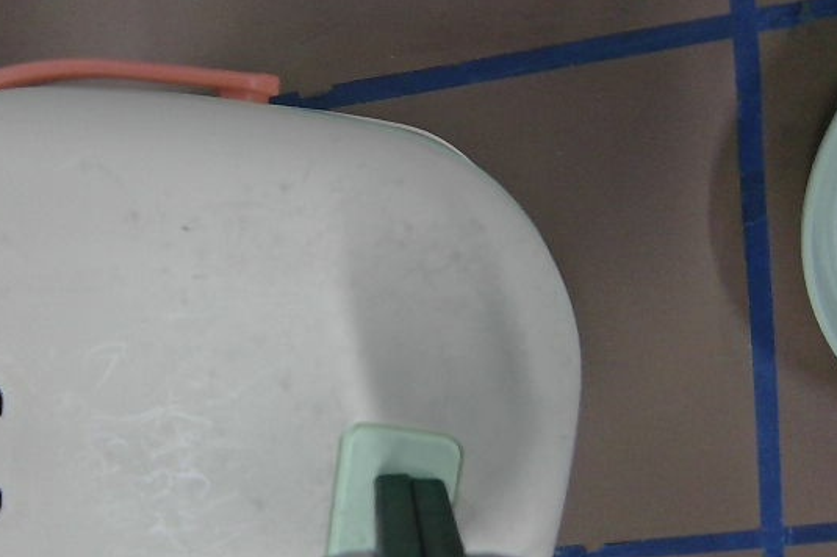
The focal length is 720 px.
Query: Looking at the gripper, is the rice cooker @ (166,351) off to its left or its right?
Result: left
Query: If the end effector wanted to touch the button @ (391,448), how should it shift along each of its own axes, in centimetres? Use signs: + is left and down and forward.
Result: [0.5, -1.8, -0.2]
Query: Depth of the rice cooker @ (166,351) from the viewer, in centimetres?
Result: 15.6
